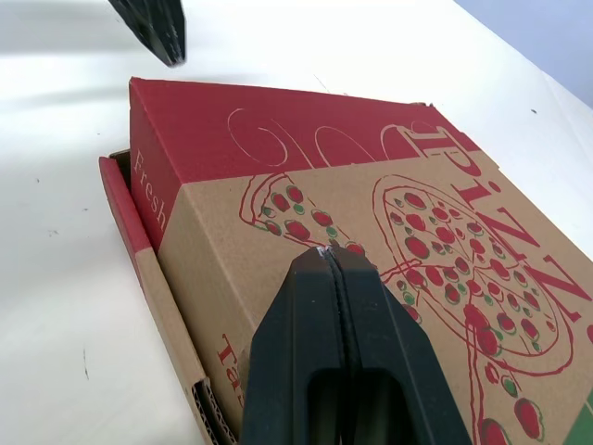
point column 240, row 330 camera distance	9.1 cm.
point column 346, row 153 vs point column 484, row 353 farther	Point column 346, row 153.
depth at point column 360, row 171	15.3 cm.
